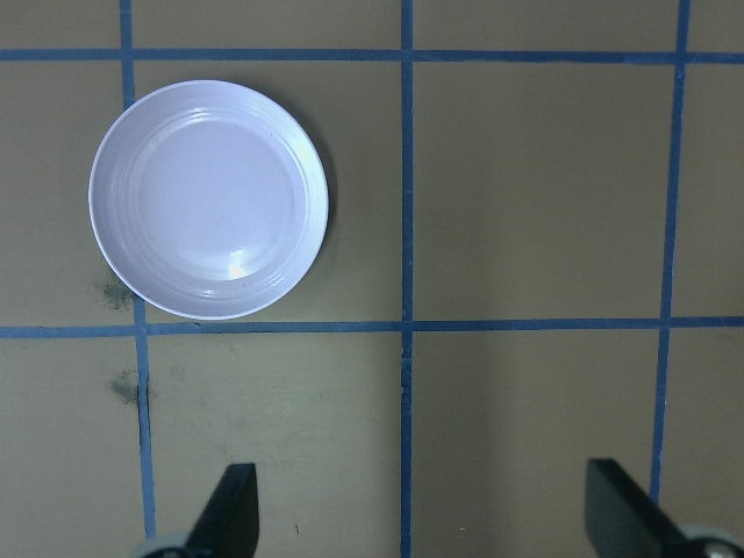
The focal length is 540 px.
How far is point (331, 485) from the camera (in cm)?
50.4
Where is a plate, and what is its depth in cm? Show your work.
Pixel: (207, 192)
Edge pixels: (88, 199), (327, 199)
Size in the image = 327 − 88 = 239 px
Real size ≈ 19.8 cm
Depth = focal length × real size / size in the image = 540 × 19.8 / 239 = 44.7 cm
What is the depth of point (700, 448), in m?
0.511
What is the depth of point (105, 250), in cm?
45.1
